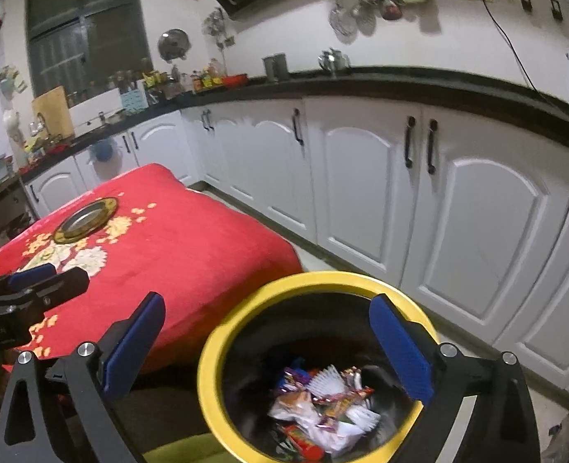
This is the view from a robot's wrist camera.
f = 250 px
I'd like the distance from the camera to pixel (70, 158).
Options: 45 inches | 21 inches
45 inches
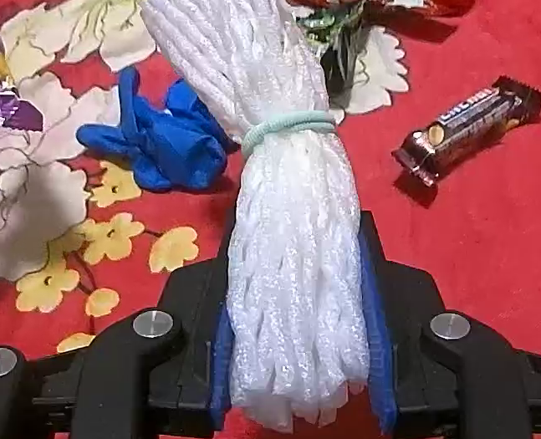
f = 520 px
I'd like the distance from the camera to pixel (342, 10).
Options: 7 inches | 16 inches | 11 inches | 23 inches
11 inches
